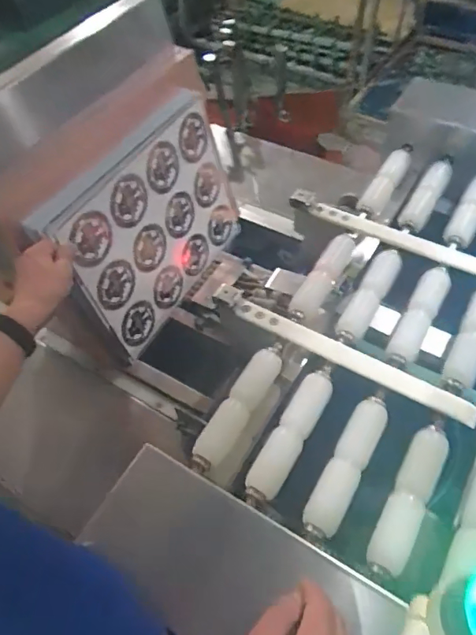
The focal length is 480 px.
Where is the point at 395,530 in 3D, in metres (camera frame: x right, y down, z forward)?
(0.182, 0.247, 0.551)

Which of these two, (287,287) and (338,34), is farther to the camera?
(338,34)

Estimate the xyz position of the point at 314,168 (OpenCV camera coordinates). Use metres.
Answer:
(0.191, -0.374, 1.200)

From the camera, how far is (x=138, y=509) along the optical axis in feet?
1.744

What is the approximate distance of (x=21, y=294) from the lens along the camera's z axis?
632 millimetres

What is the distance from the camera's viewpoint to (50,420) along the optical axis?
3.172ft

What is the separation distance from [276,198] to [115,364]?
1.800 ft

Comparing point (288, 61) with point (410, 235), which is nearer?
point (410, 235)

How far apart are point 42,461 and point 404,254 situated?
2.614 ft

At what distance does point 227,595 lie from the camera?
0.494 m

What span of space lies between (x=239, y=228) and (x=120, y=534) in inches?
29.20

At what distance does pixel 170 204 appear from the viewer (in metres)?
0.882

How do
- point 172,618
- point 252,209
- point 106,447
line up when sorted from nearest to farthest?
point 172,618 < point 106,447 < point 252,209

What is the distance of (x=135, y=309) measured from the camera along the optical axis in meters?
0.876

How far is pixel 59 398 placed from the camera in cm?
96.5

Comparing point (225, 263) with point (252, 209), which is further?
point (252, 209)

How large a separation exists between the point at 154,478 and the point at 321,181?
881mm

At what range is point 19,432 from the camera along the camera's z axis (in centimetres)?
97.6

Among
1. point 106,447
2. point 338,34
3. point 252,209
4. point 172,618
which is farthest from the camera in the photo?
point 338,34

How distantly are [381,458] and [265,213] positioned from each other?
0.670 m

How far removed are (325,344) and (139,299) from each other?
0.369 m

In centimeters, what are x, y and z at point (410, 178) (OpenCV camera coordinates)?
(34.6, -28.0, 95.9)

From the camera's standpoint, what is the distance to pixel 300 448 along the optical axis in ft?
2.070
